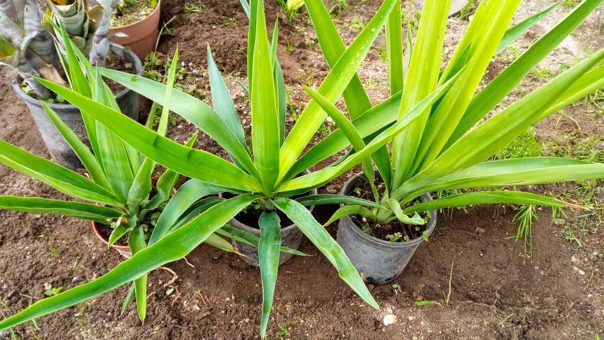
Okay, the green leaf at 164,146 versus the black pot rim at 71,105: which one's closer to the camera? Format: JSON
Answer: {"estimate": "green leaf"}
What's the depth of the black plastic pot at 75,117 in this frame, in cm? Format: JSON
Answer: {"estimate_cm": 107.0}
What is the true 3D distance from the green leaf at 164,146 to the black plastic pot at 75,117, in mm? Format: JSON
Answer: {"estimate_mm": 553}
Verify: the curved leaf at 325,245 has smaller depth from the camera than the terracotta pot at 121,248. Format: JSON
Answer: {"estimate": true}
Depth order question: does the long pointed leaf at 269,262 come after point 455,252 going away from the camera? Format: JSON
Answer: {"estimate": false}
